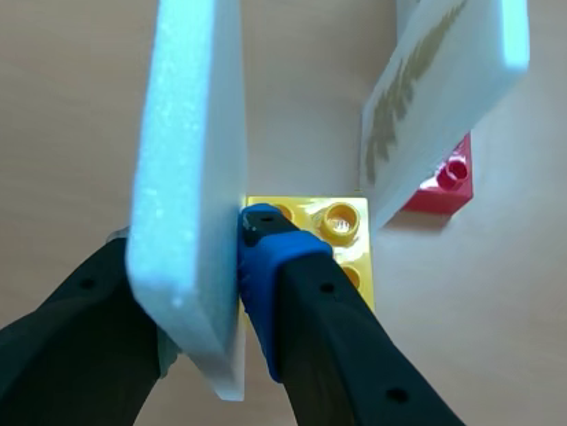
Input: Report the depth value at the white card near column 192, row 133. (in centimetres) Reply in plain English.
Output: The white card near column 192, row 133 sits about 7.0 cm away.
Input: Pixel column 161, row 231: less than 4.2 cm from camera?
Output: No.
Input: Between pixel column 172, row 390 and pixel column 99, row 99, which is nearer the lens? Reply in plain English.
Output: Pixel column 172, row 390.
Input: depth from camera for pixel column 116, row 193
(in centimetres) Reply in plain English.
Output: 21.6 cm.
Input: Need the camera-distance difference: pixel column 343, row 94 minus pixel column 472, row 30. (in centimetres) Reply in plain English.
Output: It's 12.0 cm farther away.
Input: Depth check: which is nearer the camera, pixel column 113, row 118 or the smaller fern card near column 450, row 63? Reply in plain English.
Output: The smaller fern card near column 450, row 63 is closest.
